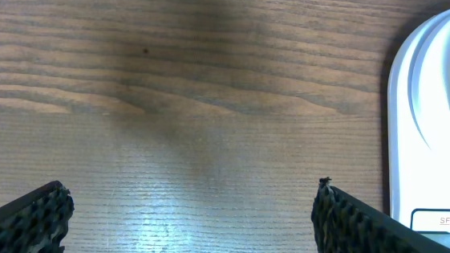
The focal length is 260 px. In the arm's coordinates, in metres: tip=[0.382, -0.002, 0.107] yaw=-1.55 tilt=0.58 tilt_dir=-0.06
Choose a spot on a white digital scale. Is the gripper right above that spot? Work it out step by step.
White digital scale: at (419, 88)
Spot straight below the gripper: (185, 167)
Error right in the picture: about 0.172 m
Error up in the picture: about 0.061 m
Picture right, in the arm's axes = (cos(yaw), sin(yaw)) = (cos(-1.55), sin(-1.55)) = (0.021, -1.000)
Picture up, in the arm's axes = (-sin(yaw), cos(yaw)) = (1.000, 0.021)
Move = error right * picture right + error up * picture up = 0.172 * (0.021, -1.000) + 0.061 * (1.000, 0.021) = (0.065, -0.171) m
New position = tip + move = (0.382, -0.002) + (0.065, -0.171) = (0.447, -0.173) m
Distance to move = sqrt(0.065^2 + (-0.171)^2) = 0.183 m
Lined up (within 0.02 m)? 0.183 >= 0.02, so no
